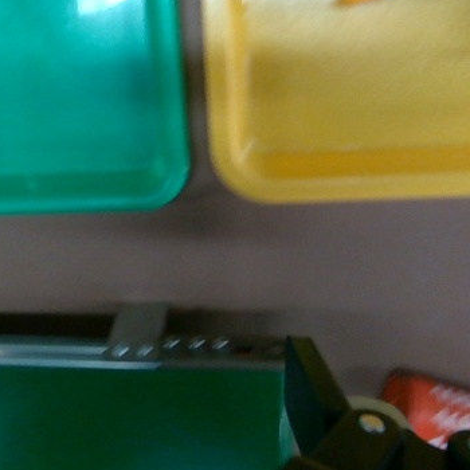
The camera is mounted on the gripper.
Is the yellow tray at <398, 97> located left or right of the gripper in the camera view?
right

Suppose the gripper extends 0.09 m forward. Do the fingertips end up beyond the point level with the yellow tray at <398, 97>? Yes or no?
no

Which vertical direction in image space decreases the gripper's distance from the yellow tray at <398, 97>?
up

